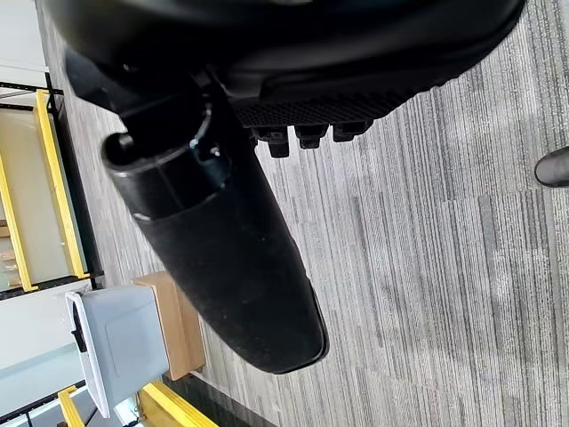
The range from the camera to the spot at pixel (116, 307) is one hundred twenty-three centimetres.
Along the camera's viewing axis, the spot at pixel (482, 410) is fifty-eight centimetres out.
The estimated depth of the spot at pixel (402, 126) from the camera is sixty-one centimetres.
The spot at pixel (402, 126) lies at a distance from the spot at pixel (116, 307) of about one hundred thirty-five centimetres.
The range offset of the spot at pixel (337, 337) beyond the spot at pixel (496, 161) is thirty-one centimetres.
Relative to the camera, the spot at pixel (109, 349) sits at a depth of one hundred eighteen centimetres.
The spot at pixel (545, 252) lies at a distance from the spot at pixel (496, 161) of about nineteen centimetres.
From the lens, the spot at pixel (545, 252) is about forty-eight centimetres away.
